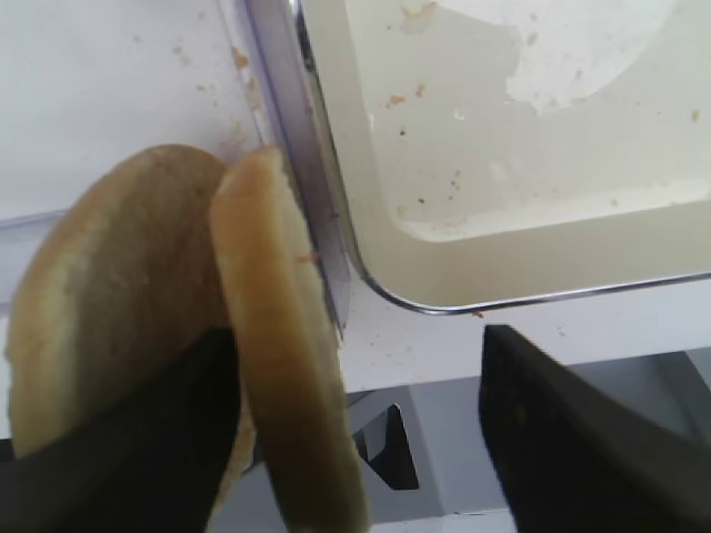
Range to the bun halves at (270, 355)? 0.086 metres
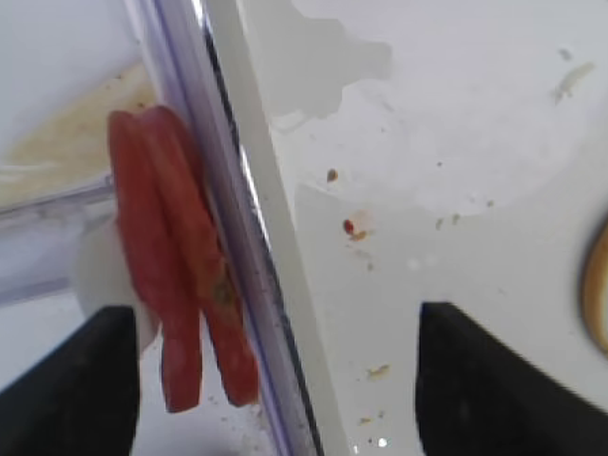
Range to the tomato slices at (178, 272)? 0.185 metres
